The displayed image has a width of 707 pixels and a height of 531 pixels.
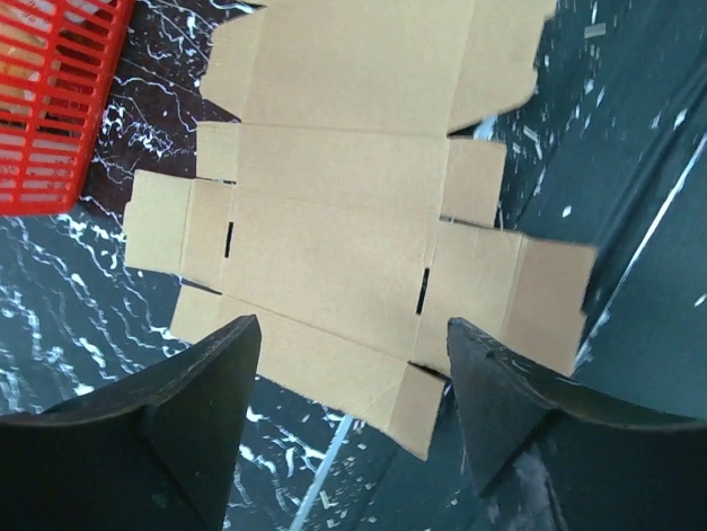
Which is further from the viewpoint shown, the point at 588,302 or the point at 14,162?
the point at 14,162

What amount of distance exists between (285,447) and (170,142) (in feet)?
0.940

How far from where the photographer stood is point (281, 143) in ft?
1.083

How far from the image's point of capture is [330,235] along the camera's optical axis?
30.7 centimetres

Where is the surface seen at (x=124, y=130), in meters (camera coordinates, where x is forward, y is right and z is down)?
(0.444, -0.232, -0.137)

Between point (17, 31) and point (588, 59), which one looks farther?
point (17, 31)

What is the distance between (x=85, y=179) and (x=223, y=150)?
0.755 ft

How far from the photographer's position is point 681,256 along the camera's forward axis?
0.201m

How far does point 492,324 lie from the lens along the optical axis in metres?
0.245

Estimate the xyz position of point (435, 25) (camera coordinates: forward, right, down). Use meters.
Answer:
(0.265, 0.050, -0.146)

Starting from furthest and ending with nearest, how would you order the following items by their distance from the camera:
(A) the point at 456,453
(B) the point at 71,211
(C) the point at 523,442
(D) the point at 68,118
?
(B) the point at 71,211, (D) the point at 68,118, (A) the point at 456,453, (C) the point at 523,442

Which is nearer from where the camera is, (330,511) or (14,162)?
(330,511)

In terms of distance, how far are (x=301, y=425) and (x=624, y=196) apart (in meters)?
0.257

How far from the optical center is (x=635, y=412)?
2.81 inches

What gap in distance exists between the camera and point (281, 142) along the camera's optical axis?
33.0cm

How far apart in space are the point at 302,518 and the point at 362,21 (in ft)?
1.174

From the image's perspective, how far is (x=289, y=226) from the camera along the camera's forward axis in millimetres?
328

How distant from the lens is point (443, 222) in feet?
0.858

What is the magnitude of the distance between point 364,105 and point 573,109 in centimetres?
12.6

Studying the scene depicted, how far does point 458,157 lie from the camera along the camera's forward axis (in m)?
0.255

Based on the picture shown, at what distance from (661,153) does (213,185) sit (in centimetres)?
31.2

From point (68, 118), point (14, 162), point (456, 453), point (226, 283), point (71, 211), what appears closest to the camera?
point (456, 453)

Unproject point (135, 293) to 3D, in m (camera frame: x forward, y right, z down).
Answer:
(0.436, -0.216, 0.028)
